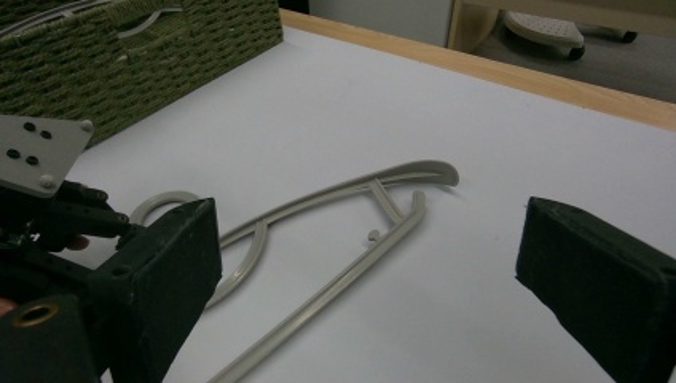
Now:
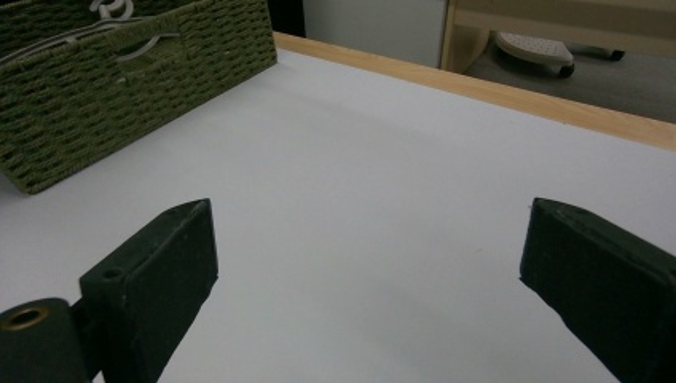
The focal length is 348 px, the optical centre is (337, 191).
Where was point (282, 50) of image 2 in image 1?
[288, 27]
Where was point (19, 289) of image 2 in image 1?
hidden
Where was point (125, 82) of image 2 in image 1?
[126, 59]
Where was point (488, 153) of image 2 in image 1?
[503, 138]
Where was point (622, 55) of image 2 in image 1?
[635, 36]
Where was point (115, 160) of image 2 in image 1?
[118, 141]
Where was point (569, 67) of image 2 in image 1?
[579, 49]
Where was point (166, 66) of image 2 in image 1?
[169, 43]
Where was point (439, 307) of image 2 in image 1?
[454, 296]
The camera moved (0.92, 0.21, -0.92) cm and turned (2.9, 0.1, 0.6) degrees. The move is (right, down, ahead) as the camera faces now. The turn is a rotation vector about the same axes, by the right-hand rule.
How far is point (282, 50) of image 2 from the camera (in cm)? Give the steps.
Match in image 1: (288, 27)
Lens distortion: small
With the camera's turn undone = (288, 27) rotated by (-2.9, -0.1, -0.6) degrees = (287, 49)
Parallax in x = 287 - 282 = 5 px, too small to triangulate
Depth by eye ≈ 59.7 cm
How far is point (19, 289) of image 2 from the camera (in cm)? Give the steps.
Match in image 1: hidden, so can't triangulate
Depth by eye ≈ 28.1 cm
